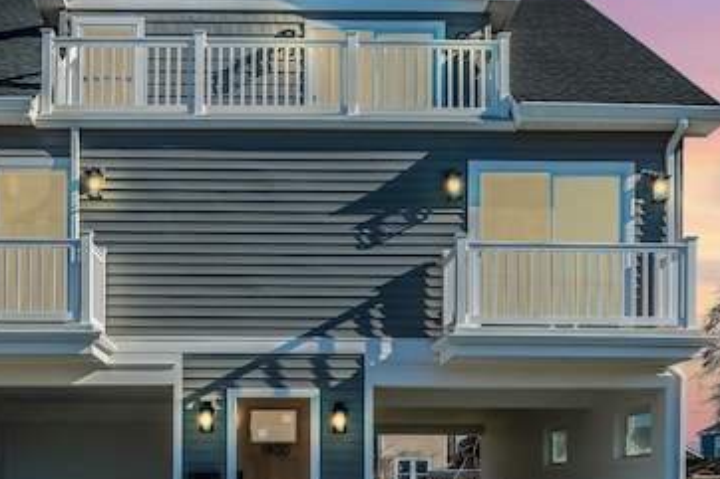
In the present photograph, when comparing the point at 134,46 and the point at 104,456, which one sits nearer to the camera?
the point at 134,46

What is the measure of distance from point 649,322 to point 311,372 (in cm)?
378

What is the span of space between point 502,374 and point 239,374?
297 cm

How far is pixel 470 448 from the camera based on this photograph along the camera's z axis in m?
42.2

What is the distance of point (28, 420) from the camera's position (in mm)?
21878

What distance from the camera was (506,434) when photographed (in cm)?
2575

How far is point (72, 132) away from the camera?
16.5 meters

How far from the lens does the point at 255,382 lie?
16.4 meters

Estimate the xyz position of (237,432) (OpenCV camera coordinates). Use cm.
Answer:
(-141, 222, 1655)

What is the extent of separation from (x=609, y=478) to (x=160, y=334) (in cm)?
639

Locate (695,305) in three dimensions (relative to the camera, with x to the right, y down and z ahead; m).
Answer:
(3.63, 0.71, 15.89)

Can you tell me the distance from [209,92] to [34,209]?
2457mm

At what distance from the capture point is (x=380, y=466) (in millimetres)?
41936

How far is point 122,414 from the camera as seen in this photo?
859 inches

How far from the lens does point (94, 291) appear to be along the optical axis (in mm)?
15745

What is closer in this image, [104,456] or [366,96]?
[366,96]

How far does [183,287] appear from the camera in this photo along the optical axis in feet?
54.0

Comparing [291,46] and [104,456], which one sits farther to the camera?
[104,456]

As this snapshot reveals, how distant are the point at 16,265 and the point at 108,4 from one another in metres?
3.73

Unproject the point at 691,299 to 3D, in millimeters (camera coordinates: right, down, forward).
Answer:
(3575, 647, 15832)

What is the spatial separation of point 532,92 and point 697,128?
1951 millimetres
